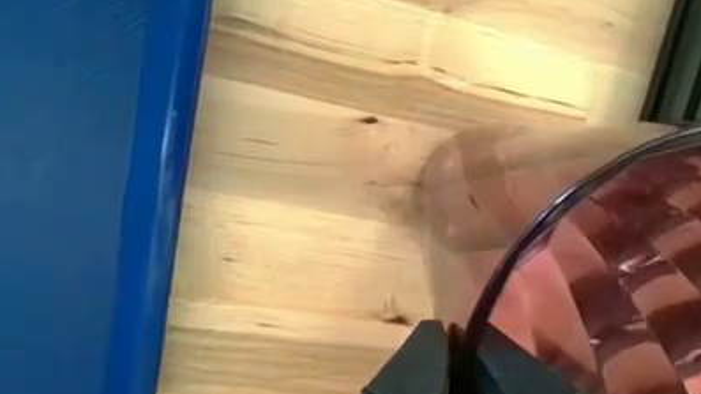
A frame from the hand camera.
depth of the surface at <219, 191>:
0.234 m
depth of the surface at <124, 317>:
0.231 m
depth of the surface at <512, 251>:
0.090 m
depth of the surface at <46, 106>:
0.219 m
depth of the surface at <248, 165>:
0.234 m
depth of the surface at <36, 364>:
0.235 m
